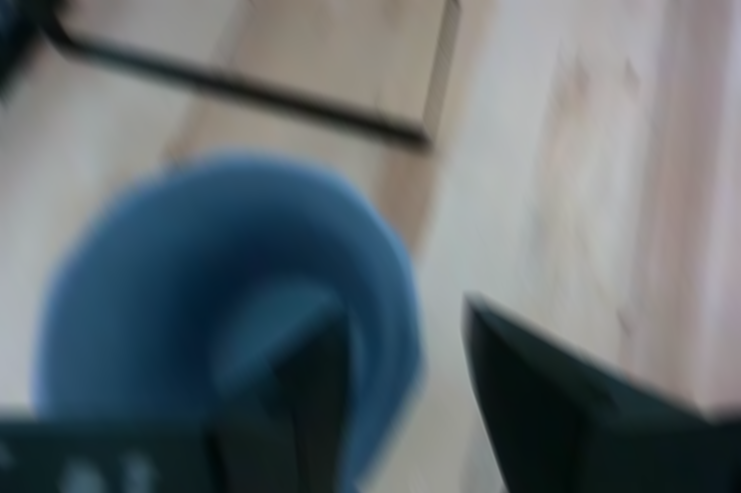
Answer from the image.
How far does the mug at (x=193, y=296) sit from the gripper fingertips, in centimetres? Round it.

8 cm

